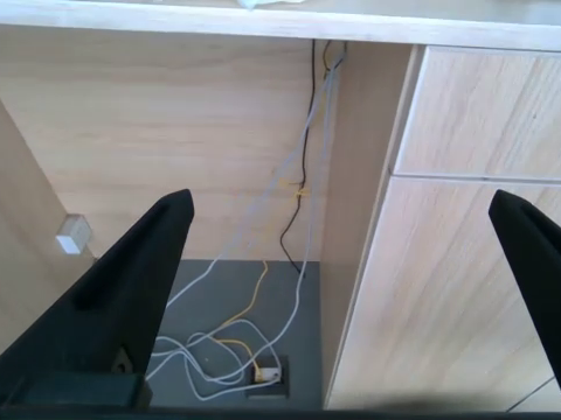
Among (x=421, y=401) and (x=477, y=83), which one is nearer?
(x=477, y=83)

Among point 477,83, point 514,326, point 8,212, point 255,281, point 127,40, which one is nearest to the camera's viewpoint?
point 477,83

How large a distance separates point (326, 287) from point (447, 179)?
683 millimetres

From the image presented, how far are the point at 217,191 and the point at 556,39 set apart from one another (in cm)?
94.6

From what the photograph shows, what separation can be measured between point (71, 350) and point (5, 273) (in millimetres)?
1107

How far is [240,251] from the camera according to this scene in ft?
4.322

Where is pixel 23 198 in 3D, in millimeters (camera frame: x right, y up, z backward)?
(-626, 27, -1043)

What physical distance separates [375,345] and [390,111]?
445 mm

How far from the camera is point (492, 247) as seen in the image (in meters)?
0.434

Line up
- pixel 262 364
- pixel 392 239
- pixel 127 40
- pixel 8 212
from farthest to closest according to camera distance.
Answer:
1. pixel 262 364
2. pixel 8 212
3. pixel 127 40
4. pixel 392 239

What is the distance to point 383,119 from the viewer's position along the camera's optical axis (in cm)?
37.2

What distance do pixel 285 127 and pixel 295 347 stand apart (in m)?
0.632

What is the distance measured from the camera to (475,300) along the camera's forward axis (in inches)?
20.46

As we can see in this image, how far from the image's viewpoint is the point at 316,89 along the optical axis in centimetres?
86.4

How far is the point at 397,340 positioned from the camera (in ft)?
2.034

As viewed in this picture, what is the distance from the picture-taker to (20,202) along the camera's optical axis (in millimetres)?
1034

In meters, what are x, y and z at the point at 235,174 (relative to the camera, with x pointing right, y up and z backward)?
(-0.114, 0.092, -1.076)

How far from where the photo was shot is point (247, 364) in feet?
3.511

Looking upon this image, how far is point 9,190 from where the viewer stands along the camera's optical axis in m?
1.000

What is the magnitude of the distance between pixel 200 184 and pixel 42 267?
47.1 centimetres

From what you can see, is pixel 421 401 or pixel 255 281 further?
pixel 255 281

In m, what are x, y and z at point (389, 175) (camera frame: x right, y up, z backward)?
(0.105, 0.031, -0.364)

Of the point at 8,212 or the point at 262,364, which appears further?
the point at 262,364
